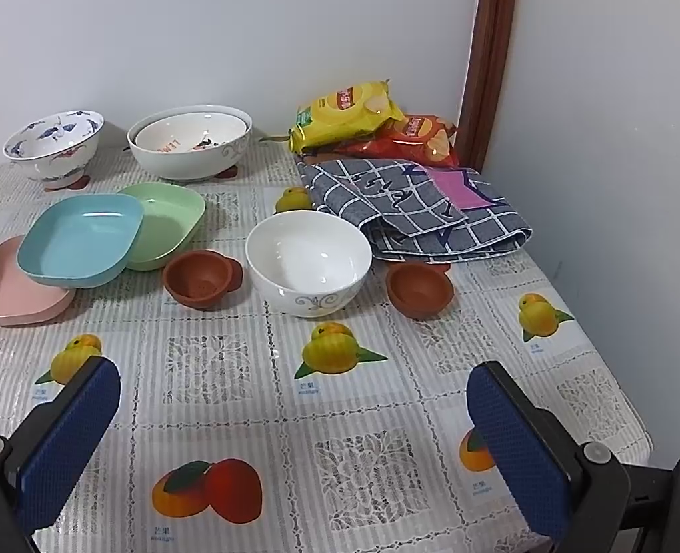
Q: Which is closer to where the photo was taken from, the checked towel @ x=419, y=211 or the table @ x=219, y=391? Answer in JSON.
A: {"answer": "table"}
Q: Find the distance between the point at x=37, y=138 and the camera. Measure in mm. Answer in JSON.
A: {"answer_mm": 531}
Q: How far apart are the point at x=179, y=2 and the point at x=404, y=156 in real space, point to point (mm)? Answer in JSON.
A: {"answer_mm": 441}
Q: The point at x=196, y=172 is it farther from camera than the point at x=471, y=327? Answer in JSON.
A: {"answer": true}
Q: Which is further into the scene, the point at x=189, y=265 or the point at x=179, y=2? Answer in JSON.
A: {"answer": "point at x=179, y=2"}
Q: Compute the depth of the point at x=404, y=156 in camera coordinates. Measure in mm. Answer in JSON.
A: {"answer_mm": 614}
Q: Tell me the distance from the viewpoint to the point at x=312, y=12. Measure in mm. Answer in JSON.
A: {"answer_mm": 579}
